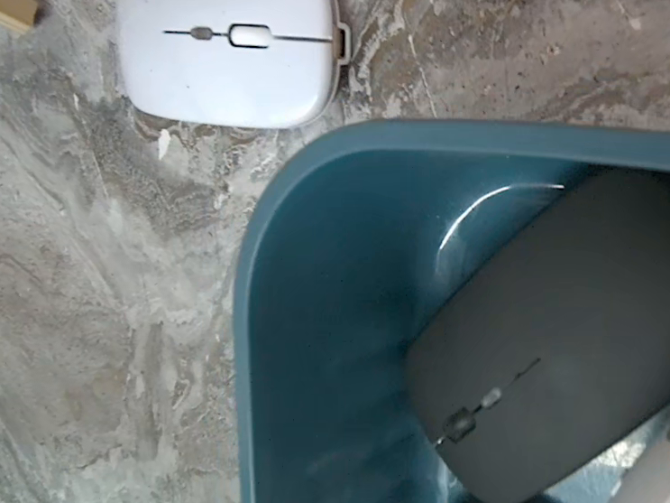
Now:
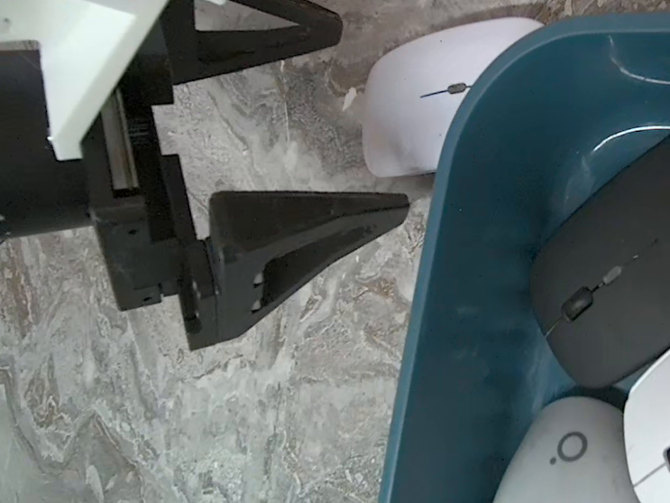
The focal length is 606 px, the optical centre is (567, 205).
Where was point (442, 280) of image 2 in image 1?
[276, 451]
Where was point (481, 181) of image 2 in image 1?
[302, 309]
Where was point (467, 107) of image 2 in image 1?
[251, 245]
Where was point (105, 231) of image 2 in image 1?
moved
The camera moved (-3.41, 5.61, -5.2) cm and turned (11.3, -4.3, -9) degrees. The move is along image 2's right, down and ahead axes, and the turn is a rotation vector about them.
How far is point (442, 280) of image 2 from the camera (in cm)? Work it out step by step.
In image 1: (276, 451)
Lens distortion: small, but non-square pixels can throw off triangulation
Estimated depth: about 20.4 cm
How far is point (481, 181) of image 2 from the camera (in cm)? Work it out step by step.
In image 1: (302, 309)
Lens distortion: small, but non-square pixels can throw off triangulation
Estimated depth: about 21.0 cm
